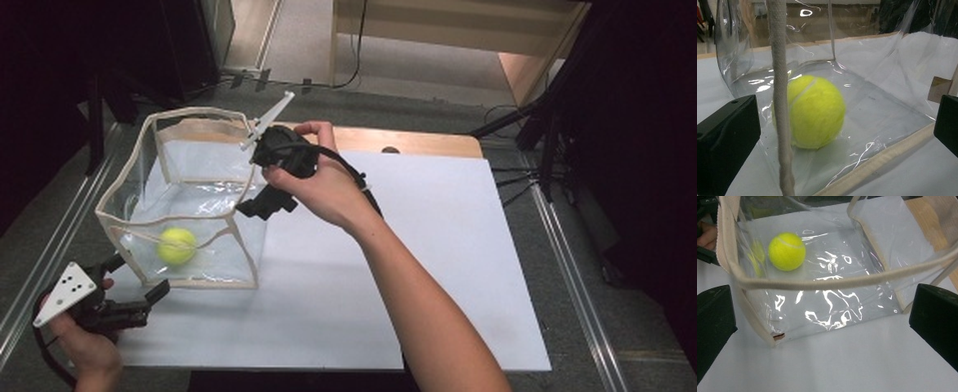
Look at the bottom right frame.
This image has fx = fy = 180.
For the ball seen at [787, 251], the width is 6.7 cm.
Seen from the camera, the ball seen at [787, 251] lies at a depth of 30.6 cm.
